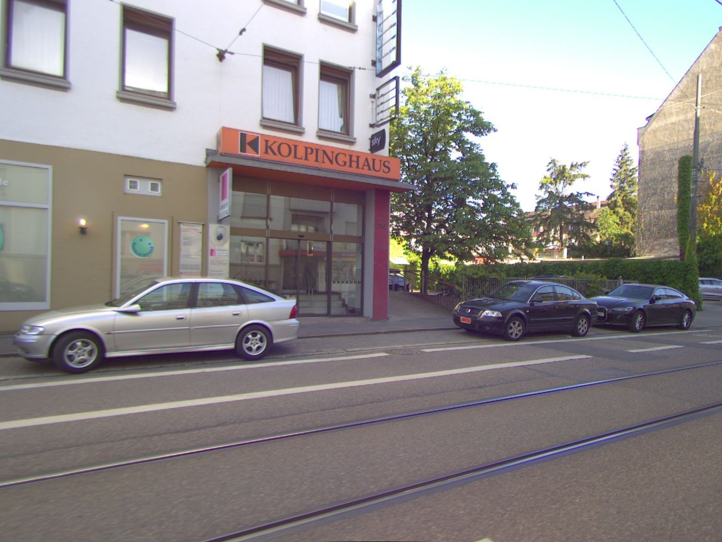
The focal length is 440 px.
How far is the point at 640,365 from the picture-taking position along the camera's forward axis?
7775 millimetres

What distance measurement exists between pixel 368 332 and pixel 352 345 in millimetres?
1707

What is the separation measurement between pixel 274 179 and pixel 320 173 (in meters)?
1.48

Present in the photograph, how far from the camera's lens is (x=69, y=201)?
9973 millimetres

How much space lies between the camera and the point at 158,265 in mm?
10862

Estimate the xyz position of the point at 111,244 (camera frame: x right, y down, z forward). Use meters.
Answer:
(-5.67, -0.59, 10.36)

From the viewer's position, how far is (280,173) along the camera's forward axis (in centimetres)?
1196

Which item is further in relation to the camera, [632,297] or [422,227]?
[422,227]

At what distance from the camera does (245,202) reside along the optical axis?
15.4 meters

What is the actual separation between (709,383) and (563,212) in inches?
2636

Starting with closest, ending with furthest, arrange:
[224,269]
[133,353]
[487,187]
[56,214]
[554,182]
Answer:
[133,353] → [56,214] → [224,269] → [487,187] → [554,182]

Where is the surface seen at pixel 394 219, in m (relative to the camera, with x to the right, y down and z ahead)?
(1.36, -1.97, 17.78)

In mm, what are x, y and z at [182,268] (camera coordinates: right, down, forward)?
(-4361, -62, 11053)

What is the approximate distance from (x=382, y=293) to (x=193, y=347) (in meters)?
7.08

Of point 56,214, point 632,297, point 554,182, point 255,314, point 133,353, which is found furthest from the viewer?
point 554,182

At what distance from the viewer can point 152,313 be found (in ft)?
23.9

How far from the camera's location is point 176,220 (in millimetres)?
11027

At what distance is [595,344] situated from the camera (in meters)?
10.3

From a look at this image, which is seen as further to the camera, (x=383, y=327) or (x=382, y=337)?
(x=383, y=327)

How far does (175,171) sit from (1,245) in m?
3.76

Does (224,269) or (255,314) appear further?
(224,269)

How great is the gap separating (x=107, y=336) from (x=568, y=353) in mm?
8432

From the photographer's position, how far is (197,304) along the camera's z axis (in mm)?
8996
